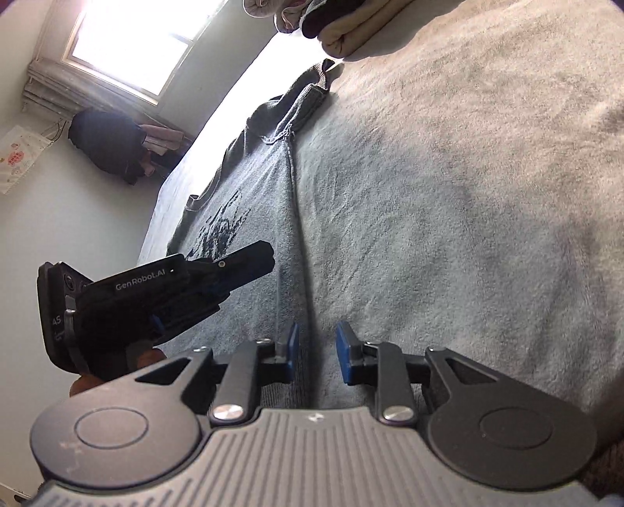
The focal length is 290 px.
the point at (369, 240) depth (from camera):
6.7 inches
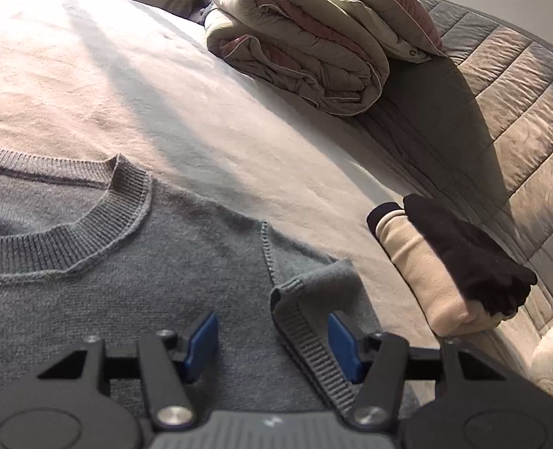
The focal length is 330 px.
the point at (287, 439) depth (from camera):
2.0 inches
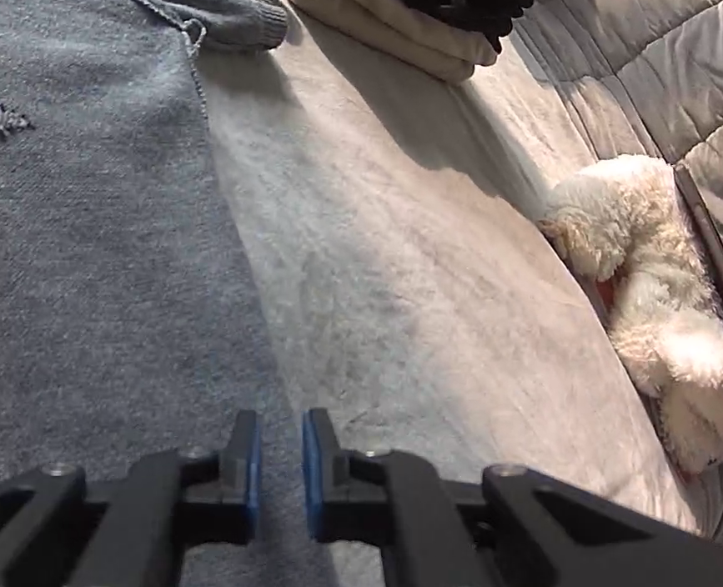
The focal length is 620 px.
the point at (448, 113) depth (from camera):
17.4 inches
